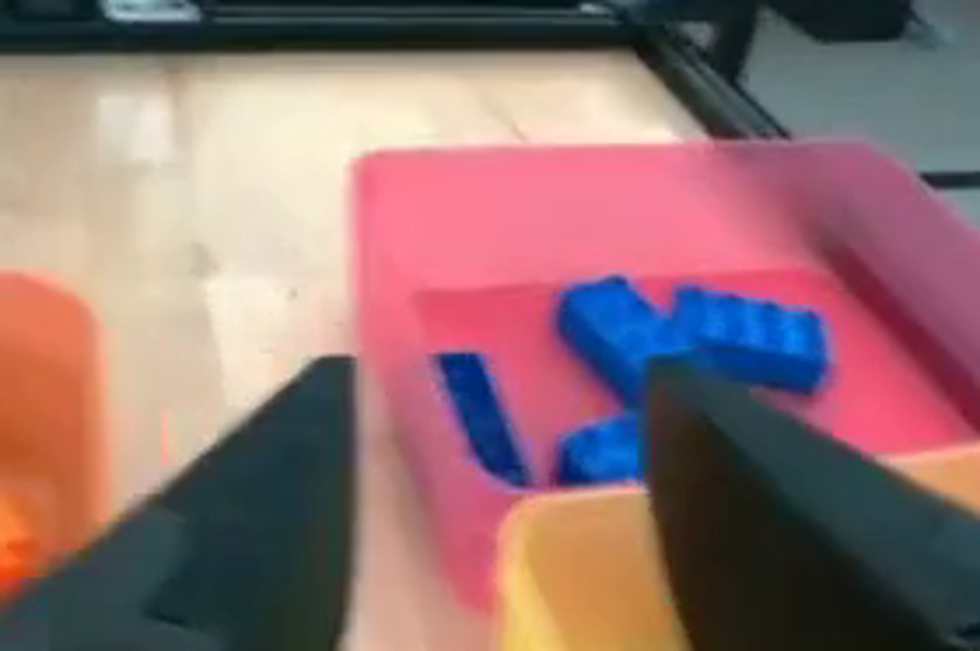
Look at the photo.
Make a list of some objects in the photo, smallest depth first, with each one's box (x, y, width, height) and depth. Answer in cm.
- blue toy brick: [434, 350, 98, 136]; 41.0 cm
- blue toy brick: [556, 276, 137, 130]; 45.2 cm
- blue toy brick: [672, 287, 158, 105]; 45.3 cm

